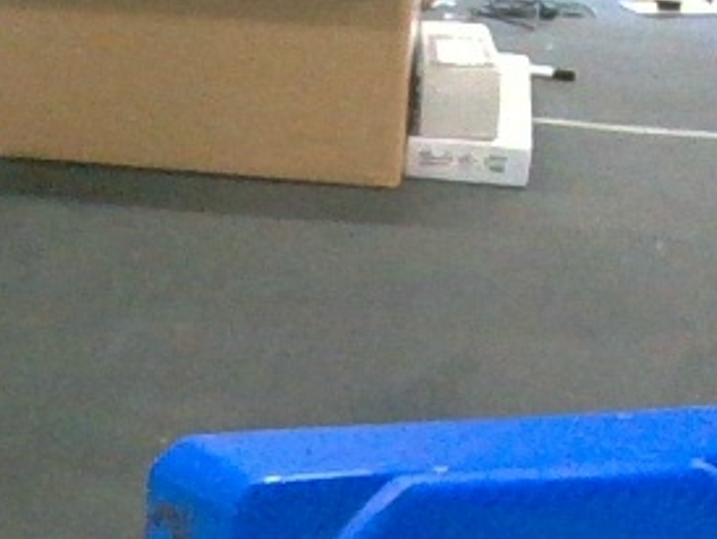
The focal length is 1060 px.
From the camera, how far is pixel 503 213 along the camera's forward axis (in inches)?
44.84

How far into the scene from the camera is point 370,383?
2.531 feet

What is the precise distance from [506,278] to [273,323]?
0.772ft

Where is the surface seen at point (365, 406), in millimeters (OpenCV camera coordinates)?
(4, 97, 735)

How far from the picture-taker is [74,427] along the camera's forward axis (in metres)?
0.694

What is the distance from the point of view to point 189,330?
83.9cm

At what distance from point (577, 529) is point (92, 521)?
57.4cm

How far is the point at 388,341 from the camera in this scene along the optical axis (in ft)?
2.739

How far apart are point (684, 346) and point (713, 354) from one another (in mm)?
24

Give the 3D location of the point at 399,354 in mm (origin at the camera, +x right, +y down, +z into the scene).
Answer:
(31, 67, 815)

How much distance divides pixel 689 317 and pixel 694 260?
147mm

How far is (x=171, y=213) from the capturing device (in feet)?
3.563

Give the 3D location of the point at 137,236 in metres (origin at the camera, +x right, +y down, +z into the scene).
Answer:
(-0.209, -0.029, 1.019)

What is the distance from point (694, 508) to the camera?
0.214 ft

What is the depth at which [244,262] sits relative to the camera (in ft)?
3.195

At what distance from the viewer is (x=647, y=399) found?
2.506 feet

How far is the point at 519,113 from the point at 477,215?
0.283 metres
